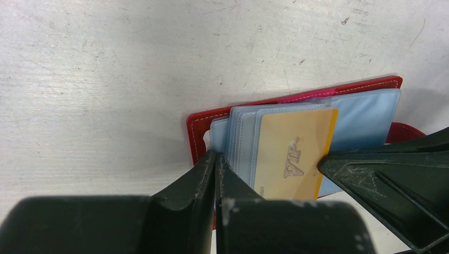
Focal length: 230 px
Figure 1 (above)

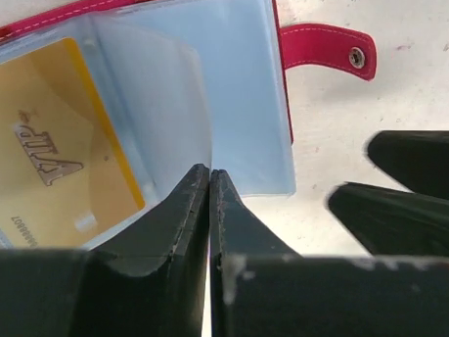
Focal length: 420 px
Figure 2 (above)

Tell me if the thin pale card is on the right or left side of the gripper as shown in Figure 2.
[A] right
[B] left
[B] left
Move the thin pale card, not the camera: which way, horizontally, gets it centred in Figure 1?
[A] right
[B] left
[B] left
